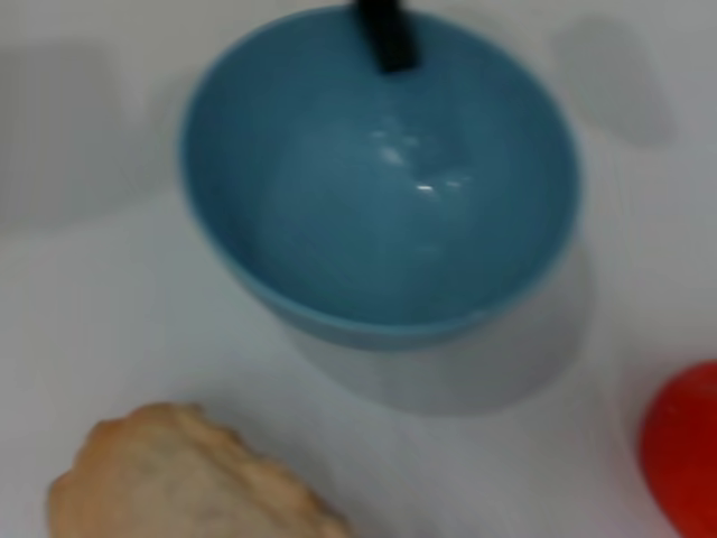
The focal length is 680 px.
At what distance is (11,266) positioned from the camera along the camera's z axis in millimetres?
323

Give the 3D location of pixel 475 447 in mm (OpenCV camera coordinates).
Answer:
(47, 75, 290)

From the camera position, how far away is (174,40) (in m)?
0.388

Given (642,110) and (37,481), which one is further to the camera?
(642,110)

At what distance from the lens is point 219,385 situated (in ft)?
0.967

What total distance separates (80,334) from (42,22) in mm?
196

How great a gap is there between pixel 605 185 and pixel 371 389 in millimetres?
177

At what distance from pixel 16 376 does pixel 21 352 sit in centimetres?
1.1

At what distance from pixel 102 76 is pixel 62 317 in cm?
14.2

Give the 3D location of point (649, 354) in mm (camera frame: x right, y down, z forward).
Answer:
(134, 40, 325)

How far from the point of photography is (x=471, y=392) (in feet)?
0.990

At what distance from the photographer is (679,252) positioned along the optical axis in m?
0.351

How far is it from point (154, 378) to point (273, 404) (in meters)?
0.054

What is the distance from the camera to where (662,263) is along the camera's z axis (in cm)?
34.9

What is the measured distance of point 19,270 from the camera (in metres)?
0.323

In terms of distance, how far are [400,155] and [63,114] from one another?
182 mm

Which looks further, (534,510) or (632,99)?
(632,99)

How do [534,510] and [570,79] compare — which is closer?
[534,510]

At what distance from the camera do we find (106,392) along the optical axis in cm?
29.6

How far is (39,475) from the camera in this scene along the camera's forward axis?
27.9 cm

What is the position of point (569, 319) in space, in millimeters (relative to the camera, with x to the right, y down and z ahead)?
(98, 24, 330)
